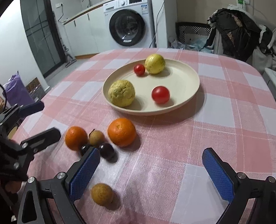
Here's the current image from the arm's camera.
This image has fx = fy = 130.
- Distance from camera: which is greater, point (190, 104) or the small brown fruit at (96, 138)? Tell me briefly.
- point (190, 104)
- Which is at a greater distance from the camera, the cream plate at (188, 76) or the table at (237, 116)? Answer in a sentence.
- It's the cream plate.
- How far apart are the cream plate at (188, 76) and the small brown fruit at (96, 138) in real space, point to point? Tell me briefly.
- roughly 8.5 inches
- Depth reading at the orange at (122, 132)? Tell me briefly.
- 6.1 inches from the camera.
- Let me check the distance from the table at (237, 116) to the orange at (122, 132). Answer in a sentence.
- That's roughly 7.4 inches.
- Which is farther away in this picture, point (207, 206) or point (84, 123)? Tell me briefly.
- Point (84, 123).
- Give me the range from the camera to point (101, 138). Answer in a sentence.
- It's about 6.6 inches away.
